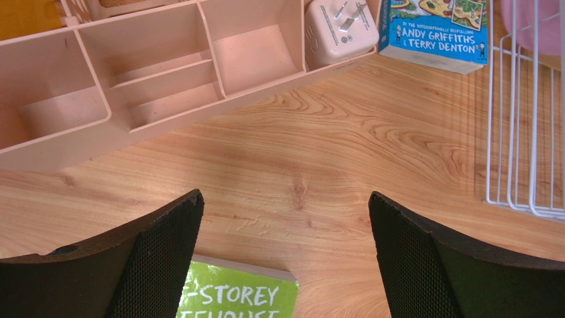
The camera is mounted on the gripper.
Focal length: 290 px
the peach organiser located at (133, 86) depth from viewpoint: 8.5 inches
the point at (12, 123) distance from viewpoint: 8.8 inches
camera-to-point at (155, 268) distance: 3.8 inches
distant one of the point at (377, 232), the point at (477, 186): the point at (477, 186)
